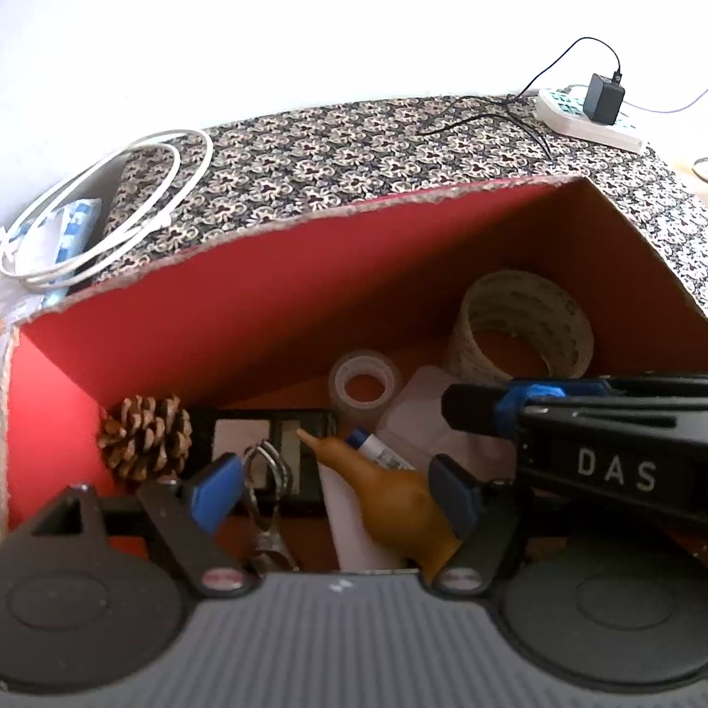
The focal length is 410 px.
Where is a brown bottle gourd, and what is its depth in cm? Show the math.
Location: (402, 517)
Edge pixels: (360, 508), (413, 470)
Apparent size = √((413 − 360)² + (508 − 470)²) = 65 px
True size ≈ 2.9 cm
Depth = focal length × true size ÷ apparent size = 410 × 2.9 ÷ 65 = 18.3 cm
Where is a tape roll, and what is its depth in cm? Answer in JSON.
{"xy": [520, 303], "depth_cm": 24.6}
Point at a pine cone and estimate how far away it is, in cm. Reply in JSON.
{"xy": [145, 441], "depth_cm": 18.5}
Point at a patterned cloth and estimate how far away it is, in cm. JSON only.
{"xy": [284, 165], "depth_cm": 39.6}
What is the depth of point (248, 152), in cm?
41.5
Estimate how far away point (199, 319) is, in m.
0.180
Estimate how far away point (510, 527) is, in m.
0.076
